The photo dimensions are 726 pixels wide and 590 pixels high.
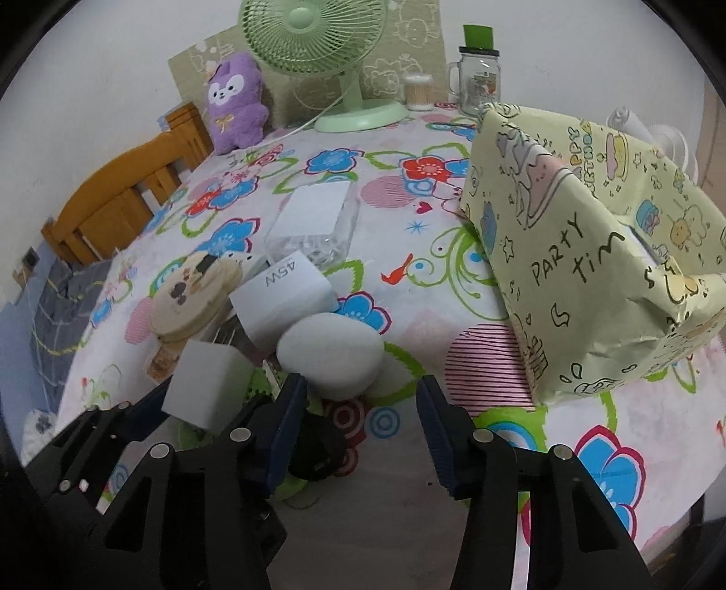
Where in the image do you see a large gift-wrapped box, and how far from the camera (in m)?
(590, 254), 0.064 m

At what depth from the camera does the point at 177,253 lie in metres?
0.261

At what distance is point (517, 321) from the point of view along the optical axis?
12.6cm

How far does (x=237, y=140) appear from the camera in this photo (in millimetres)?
435

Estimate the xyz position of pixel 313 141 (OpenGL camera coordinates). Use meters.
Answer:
(-0.076, 0.270, -0.383)

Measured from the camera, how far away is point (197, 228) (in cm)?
28.4

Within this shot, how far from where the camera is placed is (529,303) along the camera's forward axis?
111 millimetres

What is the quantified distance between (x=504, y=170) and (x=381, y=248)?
108 millimetres

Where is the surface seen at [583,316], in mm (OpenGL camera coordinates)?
(73, -2, -70)

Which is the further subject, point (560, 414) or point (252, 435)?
point (560, 414)

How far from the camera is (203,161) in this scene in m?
0.480

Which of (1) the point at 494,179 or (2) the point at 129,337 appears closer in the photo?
(1) the point at 494,179

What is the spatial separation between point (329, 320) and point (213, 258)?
0.369 ft

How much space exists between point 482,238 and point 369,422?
139 mm

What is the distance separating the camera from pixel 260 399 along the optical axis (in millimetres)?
119

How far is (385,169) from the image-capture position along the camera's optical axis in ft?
0.912

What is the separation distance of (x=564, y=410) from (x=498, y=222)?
110 mm

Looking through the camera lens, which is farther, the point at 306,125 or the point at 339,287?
the point at 306,125
